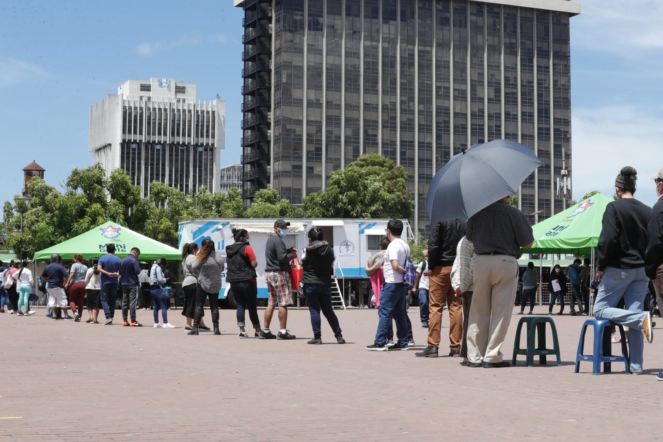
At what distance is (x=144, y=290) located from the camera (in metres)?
32.9

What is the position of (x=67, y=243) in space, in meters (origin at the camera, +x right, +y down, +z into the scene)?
(-8.97, 0.77, 30.58)

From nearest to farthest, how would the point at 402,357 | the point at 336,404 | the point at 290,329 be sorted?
1. the point at 336,404
2. the point at 402,357
3. the point at 290,329

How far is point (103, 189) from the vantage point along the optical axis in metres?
49.9

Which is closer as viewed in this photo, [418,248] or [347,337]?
[347,337]

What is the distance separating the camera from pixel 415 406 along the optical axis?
23.4ft

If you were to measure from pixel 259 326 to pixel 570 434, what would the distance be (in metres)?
10.1

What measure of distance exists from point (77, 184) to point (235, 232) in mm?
35752

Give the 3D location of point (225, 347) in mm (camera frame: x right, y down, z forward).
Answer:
(-1597, 1896, 13500)

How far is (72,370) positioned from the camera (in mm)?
9961

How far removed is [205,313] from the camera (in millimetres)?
29719

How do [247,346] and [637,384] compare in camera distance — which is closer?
[637,384]

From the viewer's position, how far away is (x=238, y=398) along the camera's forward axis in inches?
300

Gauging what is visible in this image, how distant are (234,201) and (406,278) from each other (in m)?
58.6

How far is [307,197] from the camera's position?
6956cm

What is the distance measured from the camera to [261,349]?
13.0 meters

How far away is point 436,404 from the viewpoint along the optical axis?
721 cm

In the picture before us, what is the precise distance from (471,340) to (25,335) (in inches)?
391

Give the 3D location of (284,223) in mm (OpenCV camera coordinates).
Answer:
(-752, 35, 14453)

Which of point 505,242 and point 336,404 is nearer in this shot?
point 336,404

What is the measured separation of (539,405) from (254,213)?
199 feet

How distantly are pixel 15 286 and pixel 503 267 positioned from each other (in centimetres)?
2290

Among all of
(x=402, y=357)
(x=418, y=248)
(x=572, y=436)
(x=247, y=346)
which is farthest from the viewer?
(x=418, y=248)
